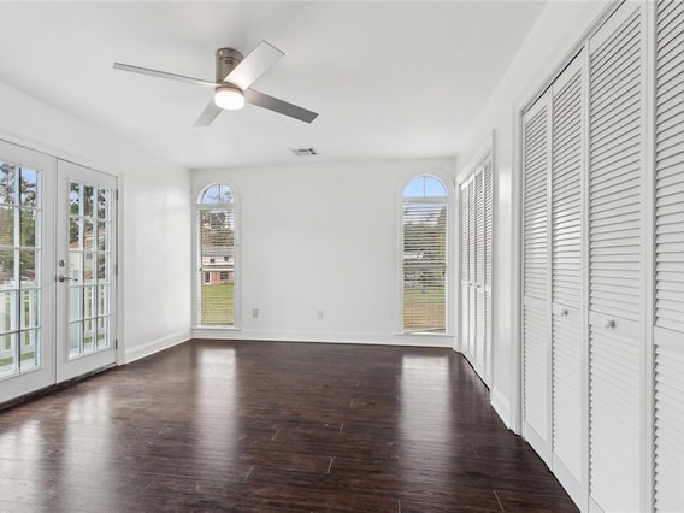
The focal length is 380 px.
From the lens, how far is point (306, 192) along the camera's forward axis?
5.44 m

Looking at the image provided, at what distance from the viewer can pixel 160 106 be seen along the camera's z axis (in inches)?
128

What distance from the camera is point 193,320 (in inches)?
223

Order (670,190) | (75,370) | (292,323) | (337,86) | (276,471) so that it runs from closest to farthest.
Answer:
(670,190) < (276,471) < (337,86) < (75,370) < (292,323)

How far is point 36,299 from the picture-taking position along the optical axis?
3.18m

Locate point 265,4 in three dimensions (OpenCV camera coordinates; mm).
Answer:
(-405, -1330, 1965)

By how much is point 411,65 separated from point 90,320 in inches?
152

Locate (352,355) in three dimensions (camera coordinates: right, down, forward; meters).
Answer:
(0.12, 1.23, 4.65)

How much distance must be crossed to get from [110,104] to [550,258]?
11.8 ft

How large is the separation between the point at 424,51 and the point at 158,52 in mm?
1724

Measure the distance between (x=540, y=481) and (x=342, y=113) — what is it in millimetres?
3099

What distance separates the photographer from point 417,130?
3987 mm

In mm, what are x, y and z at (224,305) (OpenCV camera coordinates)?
(-1787, 740, 5634)

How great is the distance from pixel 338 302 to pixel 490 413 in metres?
2.77

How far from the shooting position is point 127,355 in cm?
424

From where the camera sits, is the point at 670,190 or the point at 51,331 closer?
the point at 670,190

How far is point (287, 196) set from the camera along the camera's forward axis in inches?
216

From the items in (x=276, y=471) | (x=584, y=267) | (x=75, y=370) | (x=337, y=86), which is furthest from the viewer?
(x=75, y=370)

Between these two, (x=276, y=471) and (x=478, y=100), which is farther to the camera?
(x=478, y=100)

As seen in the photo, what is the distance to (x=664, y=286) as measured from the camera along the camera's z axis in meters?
1.24

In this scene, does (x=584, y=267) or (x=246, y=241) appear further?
(x=246, y=241)

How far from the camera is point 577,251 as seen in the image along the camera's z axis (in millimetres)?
1830

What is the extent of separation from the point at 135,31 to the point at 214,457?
2.58 metres
